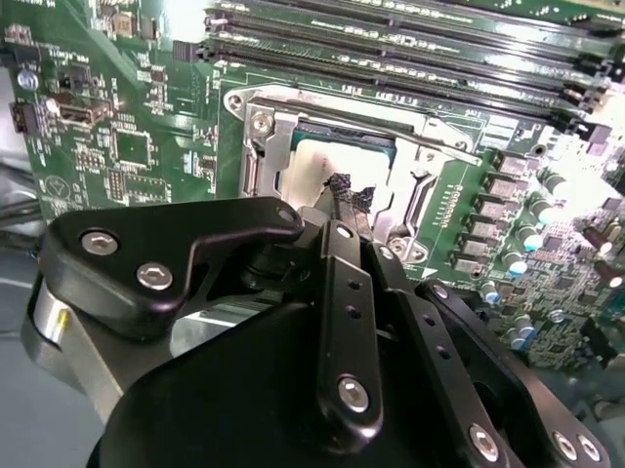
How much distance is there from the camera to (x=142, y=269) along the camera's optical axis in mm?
71

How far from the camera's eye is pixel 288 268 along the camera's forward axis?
0.110 metres

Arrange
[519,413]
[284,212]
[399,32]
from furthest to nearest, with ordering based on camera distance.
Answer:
[399,32] → [284,212] → [519,413]

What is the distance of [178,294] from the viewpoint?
7.1 centimetres

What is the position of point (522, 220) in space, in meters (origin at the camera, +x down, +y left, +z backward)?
(-0.005, -0.096, -0.175)

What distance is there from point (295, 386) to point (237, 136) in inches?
4.80

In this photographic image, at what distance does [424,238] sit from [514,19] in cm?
9.4

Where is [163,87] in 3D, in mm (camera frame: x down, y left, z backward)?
(-59, 60, -157)

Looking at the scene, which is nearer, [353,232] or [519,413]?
[519,413]

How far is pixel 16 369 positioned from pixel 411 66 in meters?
0.214

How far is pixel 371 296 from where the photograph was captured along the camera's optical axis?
9.1 cm

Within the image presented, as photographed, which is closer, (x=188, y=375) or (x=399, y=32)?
(x=188, y=375)

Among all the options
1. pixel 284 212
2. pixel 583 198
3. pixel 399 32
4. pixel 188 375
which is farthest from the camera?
pixel 583 198

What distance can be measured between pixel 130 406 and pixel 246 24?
0.131 meters

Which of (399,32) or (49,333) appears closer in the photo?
(49,333)

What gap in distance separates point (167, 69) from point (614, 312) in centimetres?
24.0

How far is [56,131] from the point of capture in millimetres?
172

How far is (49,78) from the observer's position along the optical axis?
6.28 inches

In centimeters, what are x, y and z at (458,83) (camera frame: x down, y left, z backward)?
(-5.6, -5.5, -14.5)

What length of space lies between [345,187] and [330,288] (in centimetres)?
7.7

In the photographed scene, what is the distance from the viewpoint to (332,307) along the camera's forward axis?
0.080 metres

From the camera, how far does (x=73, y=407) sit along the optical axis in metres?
0.164

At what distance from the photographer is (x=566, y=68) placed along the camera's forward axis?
137 millimetres
